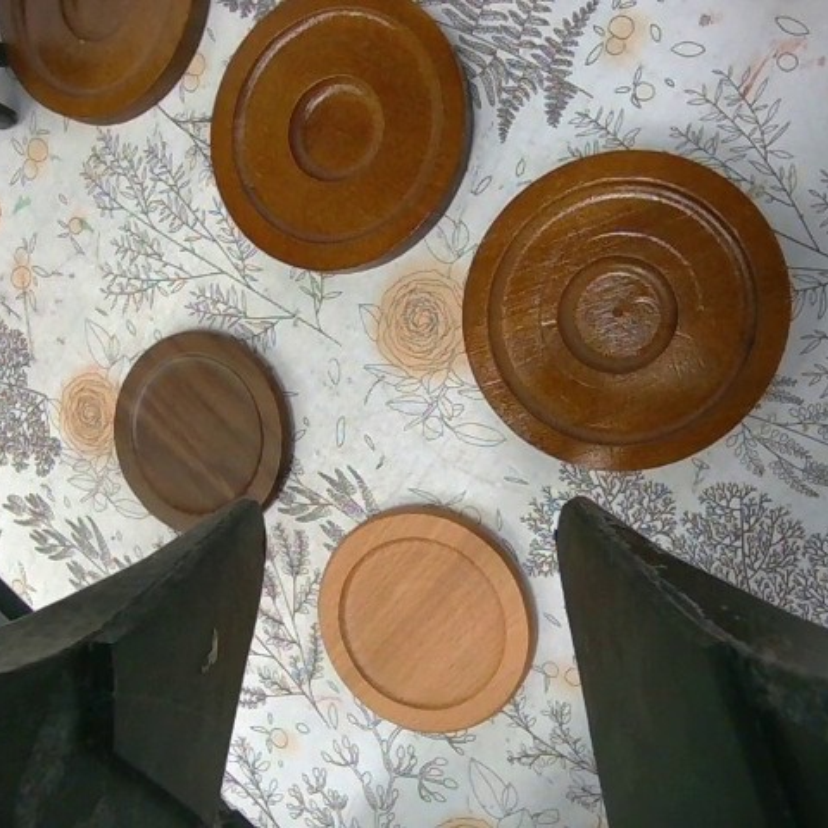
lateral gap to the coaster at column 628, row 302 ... 7.5 centimetres to the right.
